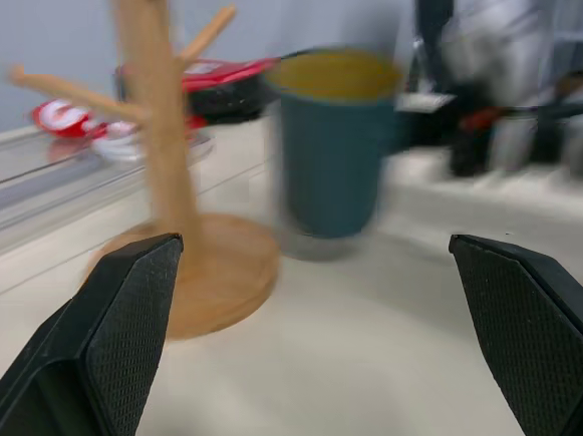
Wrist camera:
Query: distance from camera to point 324,188 (inches)? Tell me briefly.
Result: Depth: 9.7 inches.
Query: Point 201,280 closer than 5 inches to the lens? Reply YES or NO.
Result: NO
Query: Which is the more faraway one, point 147,145 or point 554,399? Answer in a sentence.
Result: I think point 147,145.
Query: Compute the depth of point 278,315 in camera coordinates. Measure in inches. Answer in a sentence.
Result: That's 9.3 inches.
